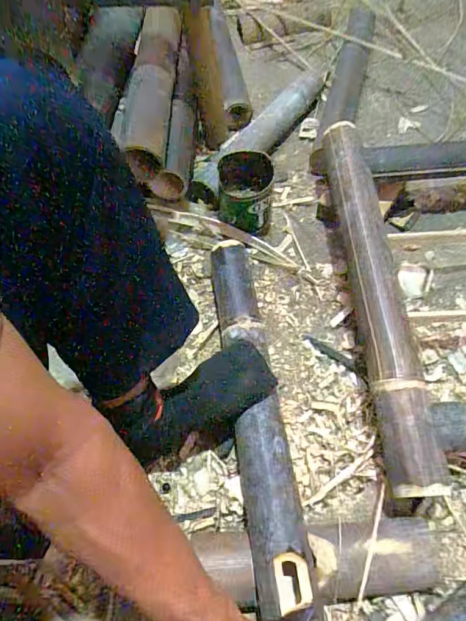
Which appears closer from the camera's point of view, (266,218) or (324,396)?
(324,396)

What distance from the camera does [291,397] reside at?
63.2cm

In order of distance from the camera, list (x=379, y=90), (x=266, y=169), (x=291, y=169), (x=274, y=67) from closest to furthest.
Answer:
(x=266, y=169), (x=291, y=169), (x=379, y=90), (x=274, y=67)

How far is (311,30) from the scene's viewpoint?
0.957 m

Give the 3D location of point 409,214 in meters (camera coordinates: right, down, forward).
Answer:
(0.326, -0.177, 0.763)

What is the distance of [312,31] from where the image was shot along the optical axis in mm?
961

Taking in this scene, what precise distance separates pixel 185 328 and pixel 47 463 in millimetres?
229

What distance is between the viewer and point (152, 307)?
0.466 m

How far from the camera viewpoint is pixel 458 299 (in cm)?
68.2

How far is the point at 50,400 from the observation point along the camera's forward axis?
0.275 m

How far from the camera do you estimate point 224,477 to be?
57.8cm

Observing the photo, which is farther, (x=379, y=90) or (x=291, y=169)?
(x=379, y=90)

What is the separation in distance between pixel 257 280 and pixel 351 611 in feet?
1.584

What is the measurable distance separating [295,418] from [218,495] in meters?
0.155

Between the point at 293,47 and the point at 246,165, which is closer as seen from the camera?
the point at 246,165

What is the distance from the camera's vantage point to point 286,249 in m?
0.756

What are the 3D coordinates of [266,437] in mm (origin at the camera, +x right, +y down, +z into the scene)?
(42, 158, 517)

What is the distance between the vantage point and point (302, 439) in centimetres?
60.1

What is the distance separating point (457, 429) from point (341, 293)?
0.280m

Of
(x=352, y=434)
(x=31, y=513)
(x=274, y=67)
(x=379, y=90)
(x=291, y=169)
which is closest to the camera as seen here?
(x=31, y=513)

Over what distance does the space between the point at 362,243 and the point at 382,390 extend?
0.258 metres

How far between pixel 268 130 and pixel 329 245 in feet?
1.044

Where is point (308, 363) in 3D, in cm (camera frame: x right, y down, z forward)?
(12.0, 8.4, 65.1)
